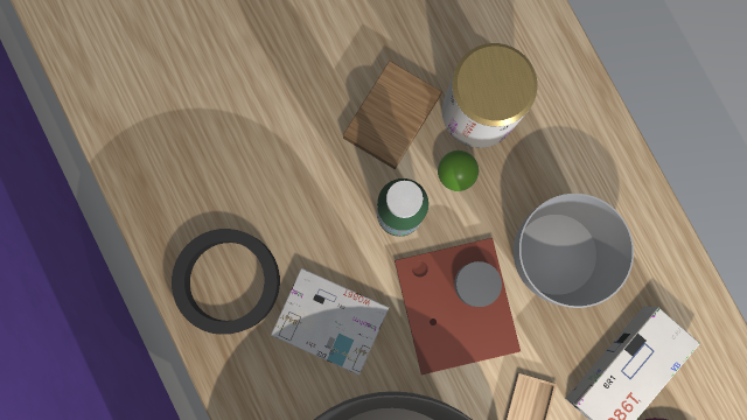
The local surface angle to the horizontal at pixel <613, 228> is 85°.
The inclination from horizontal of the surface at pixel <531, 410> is 0°.
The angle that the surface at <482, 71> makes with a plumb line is 90°.
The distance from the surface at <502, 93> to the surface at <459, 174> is 9.7 centimeters.
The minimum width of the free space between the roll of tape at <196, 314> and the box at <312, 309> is 1.1 centimeters.
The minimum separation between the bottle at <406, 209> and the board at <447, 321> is 2.1 centimeters.
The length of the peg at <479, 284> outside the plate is 2.1 centimeters.
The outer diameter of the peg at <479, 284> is 4.3 centimeters.
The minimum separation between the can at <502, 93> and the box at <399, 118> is 0.5 centimeters.
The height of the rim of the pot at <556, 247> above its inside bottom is 7.7 centimeters.
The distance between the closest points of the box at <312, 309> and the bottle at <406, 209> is 6.5 centimeters.
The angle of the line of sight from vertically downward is 6°.
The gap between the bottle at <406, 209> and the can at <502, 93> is 7.0 centimeters.
